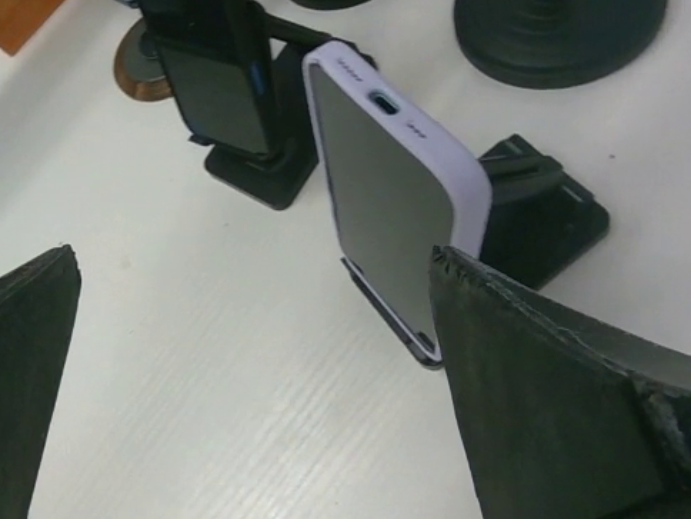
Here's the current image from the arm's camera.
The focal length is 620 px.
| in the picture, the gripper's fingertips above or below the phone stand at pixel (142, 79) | below |
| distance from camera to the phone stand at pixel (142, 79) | 46 cm |
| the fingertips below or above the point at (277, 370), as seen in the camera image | above |
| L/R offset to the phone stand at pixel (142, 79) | left 9 cm |
